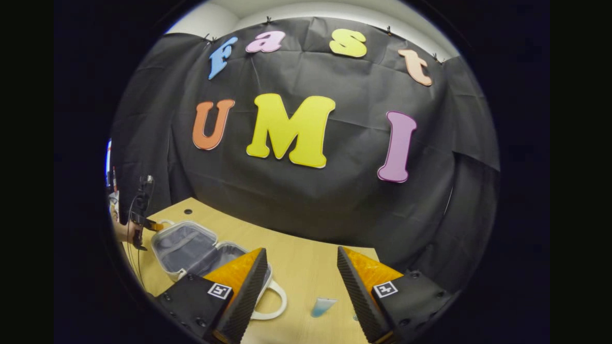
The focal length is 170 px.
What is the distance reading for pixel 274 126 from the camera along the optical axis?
68.2 cm

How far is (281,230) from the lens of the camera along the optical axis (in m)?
0.759

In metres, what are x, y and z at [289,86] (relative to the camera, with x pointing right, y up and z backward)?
(-0.076, 0.452, -0.652)

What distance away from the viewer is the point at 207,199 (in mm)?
835

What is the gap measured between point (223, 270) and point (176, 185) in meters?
1.167

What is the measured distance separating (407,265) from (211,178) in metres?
1.351

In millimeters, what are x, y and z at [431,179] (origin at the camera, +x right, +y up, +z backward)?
(624, -35, -632)

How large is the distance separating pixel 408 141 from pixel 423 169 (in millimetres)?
183

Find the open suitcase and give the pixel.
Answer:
(185,247)

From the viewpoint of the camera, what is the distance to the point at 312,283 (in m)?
0.429

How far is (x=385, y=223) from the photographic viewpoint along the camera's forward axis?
2.209 feet

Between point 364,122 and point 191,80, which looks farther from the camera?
point 191,80

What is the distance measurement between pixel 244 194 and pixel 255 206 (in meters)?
0.090

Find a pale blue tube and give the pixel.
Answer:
(323, 306)

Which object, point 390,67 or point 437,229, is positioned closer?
point 390,67

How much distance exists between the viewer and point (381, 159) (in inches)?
23.91

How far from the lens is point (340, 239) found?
0.717 m

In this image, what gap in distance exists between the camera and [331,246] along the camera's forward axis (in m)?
0.676
